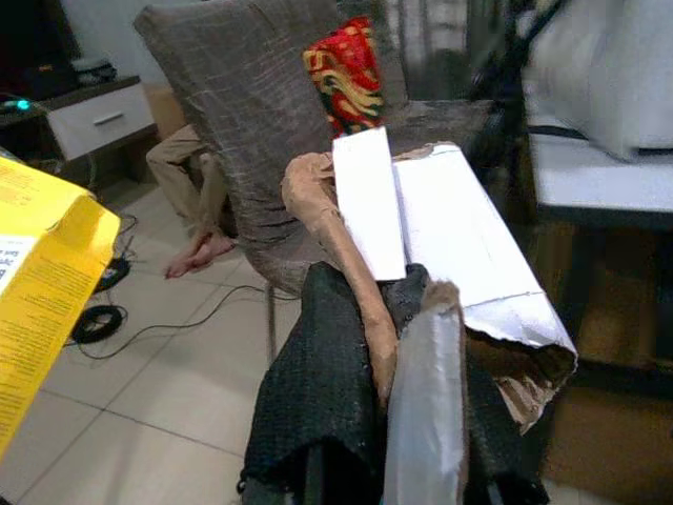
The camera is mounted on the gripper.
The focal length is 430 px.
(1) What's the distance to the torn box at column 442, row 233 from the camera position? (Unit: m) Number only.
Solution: 0.115
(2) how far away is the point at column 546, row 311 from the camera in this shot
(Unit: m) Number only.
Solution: 0.093
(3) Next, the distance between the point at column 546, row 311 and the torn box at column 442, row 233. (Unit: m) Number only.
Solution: 0.033
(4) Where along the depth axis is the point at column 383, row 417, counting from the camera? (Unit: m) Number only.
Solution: 0.060
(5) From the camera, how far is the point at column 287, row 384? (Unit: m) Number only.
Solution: 0.061
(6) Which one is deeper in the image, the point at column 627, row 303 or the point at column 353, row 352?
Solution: point at column 627, row 303
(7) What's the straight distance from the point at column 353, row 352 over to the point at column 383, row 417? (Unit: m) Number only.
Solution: 0.010
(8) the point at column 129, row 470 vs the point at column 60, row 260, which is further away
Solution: point at column 129, row 470
